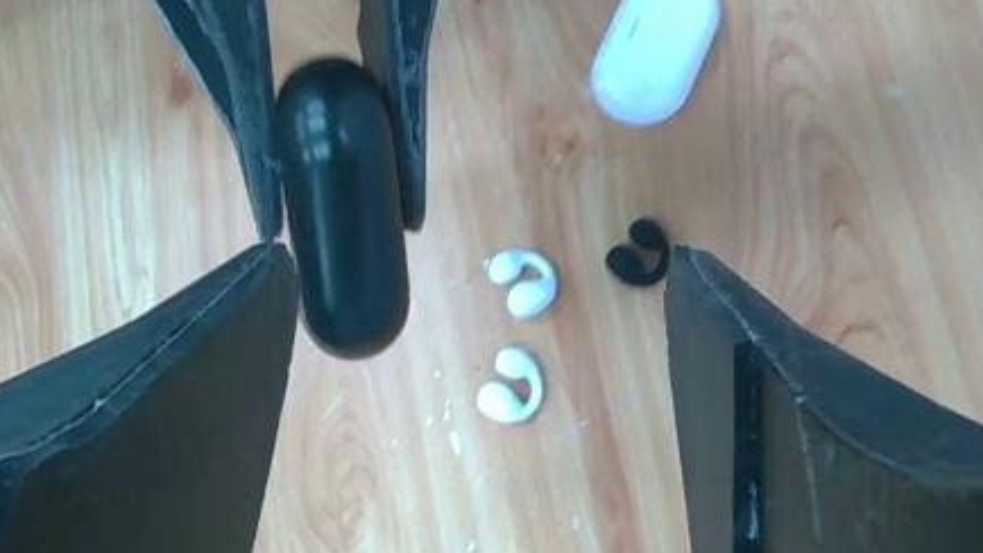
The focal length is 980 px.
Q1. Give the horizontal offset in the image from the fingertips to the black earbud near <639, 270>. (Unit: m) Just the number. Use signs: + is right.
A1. 0.056

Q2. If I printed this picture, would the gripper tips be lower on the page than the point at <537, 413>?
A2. No

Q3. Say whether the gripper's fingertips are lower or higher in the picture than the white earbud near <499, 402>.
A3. Higher

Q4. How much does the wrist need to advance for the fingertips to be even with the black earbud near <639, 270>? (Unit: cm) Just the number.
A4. 12.4

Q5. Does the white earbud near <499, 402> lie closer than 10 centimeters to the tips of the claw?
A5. No

